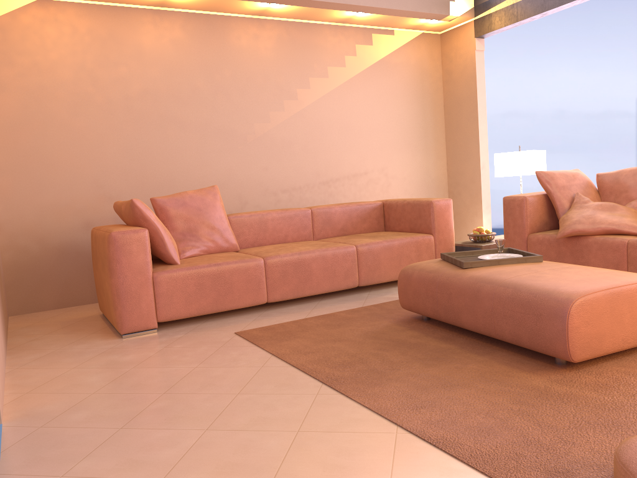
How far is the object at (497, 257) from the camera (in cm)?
309.7
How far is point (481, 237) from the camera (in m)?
4.668
